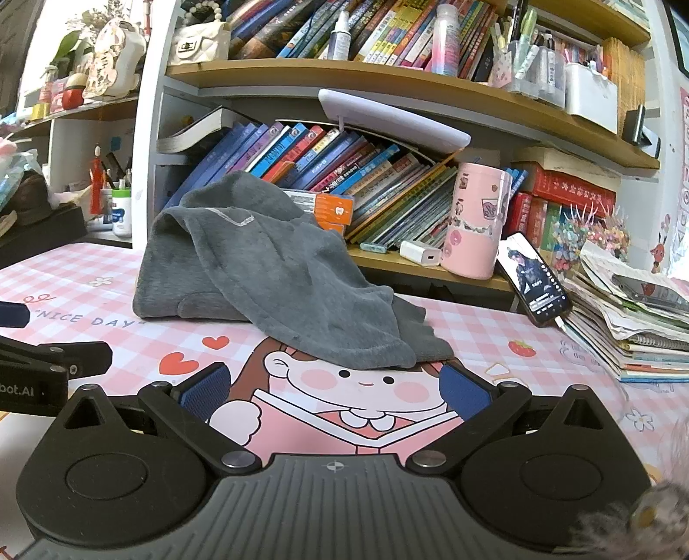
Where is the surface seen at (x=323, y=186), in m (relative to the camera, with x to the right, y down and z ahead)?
(-0.033, -0.154, 0.519)

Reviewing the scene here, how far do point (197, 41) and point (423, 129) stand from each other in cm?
40.6

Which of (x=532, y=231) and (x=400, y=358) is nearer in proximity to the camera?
(x=400, y=358)

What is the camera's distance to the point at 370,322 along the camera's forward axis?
28.6 cm

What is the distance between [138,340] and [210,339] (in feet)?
0.231

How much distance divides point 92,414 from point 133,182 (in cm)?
53.7

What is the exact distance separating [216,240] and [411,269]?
0.920 feet

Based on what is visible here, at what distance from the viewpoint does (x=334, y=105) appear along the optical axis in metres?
0.403

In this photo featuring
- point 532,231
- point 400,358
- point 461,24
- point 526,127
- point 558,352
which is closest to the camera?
point 400,358

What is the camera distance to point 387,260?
1.570 feet

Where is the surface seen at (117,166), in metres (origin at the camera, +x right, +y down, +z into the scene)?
(-0.570, -0.294, 0.636)

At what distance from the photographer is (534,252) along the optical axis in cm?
46.5

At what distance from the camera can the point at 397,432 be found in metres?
0.199

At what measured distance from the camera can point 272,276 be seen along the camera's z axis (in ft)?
1.035

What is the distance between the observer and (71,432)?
47mm

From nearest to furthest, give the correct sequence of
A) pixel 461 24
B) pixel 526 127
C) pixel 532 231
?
pixel 461 24
pixel 526 127
pixel 532 231

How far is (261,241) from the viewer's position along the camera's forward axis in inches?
13.43

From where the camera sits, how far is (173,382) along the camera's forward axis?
210mm

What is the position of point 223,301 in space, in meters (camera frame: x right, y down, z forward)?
(-0.116, 0.021, 0.296)

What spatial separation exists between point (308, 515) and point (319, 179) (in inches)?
20.50

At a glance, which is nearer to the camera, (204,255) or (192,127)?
(204,255)

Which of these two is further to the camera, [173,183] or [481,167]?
[173,183]

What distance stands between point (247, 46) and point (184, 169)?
0.272 metres
